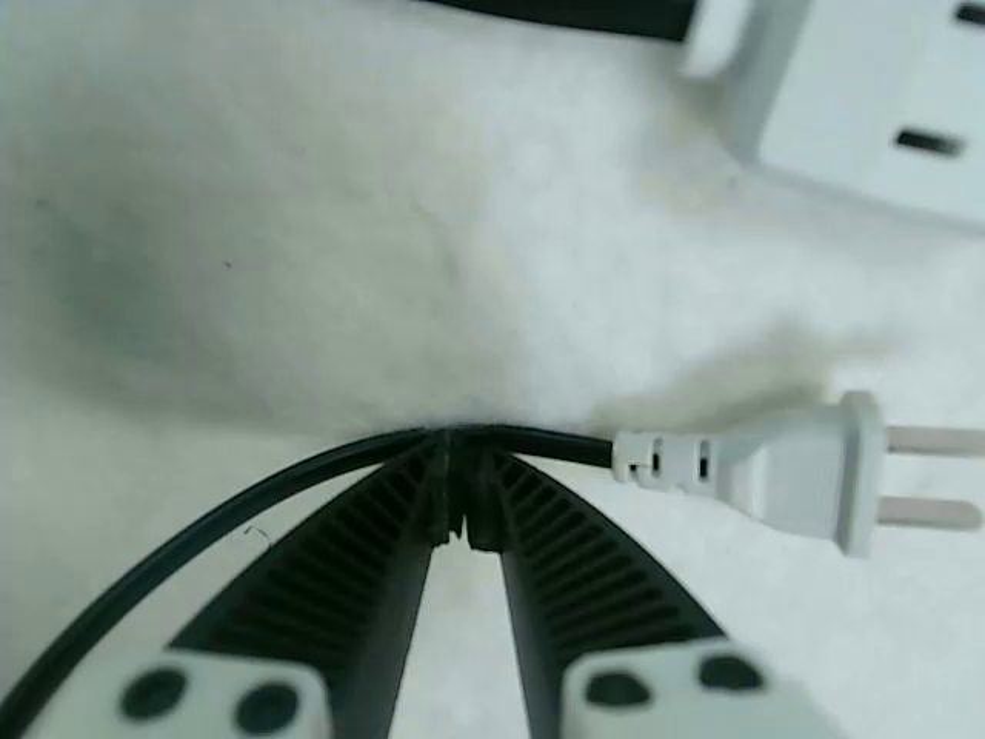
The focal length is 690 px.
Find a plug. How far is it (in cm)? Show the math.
Position in the image: (802, 470)
Edges: (782, 529), (822, 406)
Size in the image = √((822 − 782)² + (529 − 406)²) = 129 px
Real size ≈ 2.4 cm
Distance from the camera = focal length × real size ÷ size in the image = 690 × 2.4 ÷ 129 = 12.8 cm
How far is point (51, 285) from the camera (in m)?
0.132
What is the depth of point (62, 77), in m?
0.113
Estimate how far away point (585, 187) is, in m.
0.122
